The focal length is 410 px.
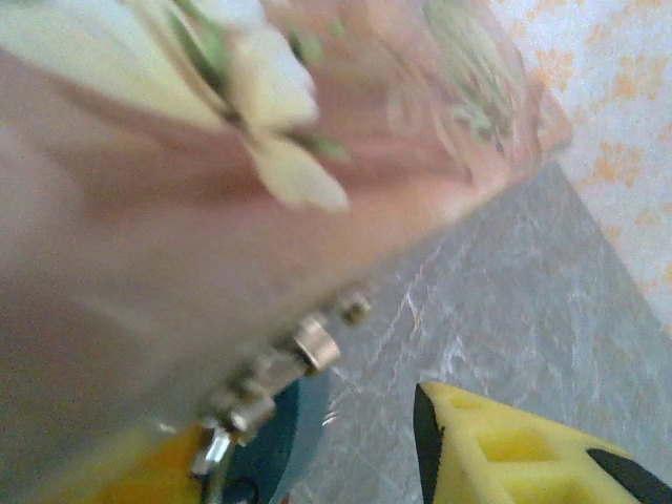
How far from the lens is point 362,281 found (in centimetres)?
16.1

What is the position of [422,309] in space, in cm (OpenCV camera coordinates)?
(4.0, 2.4, 18.0)

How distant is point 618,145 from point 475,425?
0.54 metres

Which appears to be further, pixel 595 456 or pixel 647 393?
pixel 647 393

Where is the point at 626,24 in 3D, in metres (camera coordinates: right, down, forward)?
(0.330, -0.255, 0.458)

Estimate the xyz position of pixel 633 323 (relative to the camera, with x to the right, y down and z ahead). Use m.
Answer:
(0.264, 0.062, 0.357)

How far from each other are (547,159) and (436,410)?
43.3 cm

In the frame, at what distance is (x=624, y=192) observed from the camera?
1.599 feet

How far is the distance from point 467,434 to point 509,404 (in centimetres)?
14.0

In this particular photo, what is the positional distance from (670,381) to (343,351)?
14.11 inches

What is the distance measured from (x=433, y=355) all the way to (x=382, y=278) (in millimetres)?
38

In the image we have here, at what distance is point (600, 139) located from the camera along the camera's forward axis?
1.619 ft

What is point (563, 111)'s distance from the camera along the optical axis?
51.2 cm

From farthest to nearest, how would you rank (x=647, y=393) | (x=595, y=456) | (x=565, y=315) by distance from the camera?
1. (x=647, y=393)
2. (x=565, y=315)
3. (x=595, y=456)

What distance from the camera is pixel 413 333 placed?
168 mm

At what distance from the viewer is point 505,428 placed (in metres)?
0.07

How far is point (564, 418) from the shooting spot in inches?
8.37

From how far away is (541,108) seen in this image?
1.737ft

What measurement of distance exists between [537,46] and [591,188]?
0.631ft

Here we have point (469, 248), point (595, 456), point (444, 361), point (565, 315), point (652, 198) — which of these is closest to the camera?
point (595, 456)

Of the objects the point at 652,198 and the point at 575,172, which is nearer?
the point at 652,198

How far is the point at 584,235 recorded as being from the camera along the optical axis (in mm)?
385

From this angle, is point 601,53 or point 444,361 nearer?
point 444,361
